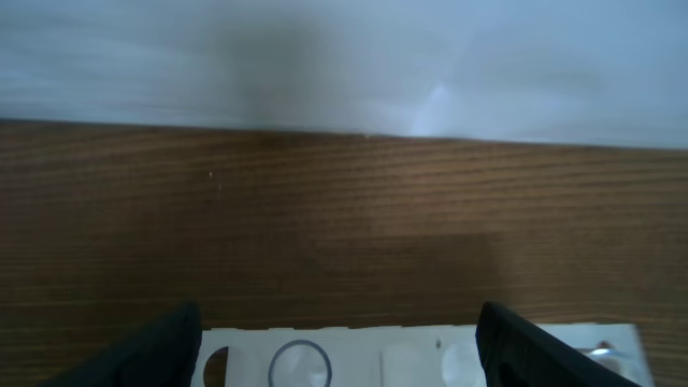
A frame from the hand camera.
Tell me the along-axis distance from the gripper's tips to the test tube.
=> 0.065 m
Tool frame: the test tube's up/down offset from the tool axis?
=> Down: 0.104 m
How far left or right of the fingertips is the test tube?
=> Left: 0.026 m
